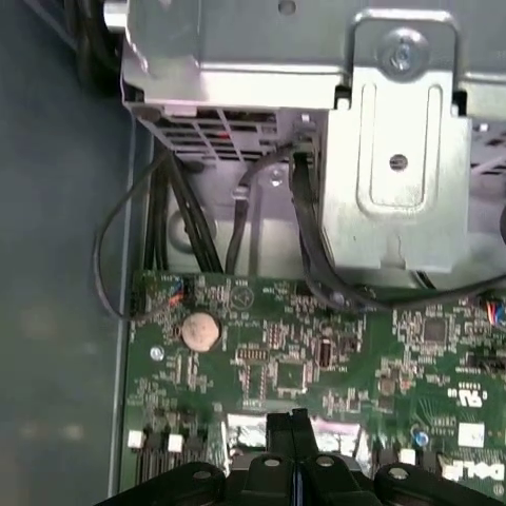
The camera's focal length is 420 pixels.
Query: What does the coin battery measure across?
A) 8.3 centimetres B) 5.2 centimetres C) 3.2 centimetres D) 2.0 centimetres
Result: D
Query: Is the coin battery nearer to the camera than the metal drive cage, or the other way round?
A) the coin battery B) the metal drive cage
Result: B
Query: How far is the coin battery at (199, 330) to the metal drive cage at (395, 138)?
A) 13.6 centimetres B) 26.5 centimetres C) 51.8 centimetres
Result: A
